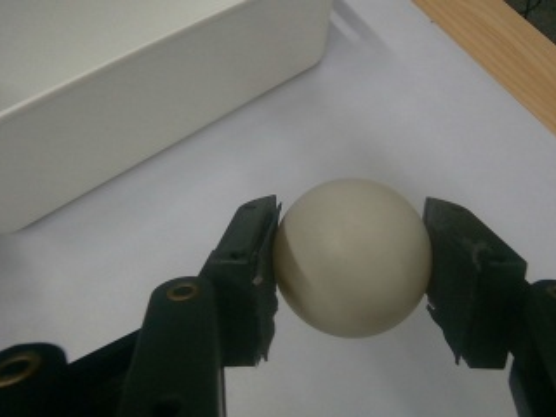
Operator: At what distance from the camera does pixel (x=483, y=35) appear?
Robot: 13.0 in
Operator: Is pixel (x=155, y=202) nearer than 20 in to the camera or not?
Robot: Yes
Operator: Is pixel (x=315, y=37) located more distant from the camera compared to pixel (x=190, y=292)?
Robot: Yes
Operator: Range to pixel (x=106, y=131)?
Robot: 8.8 in
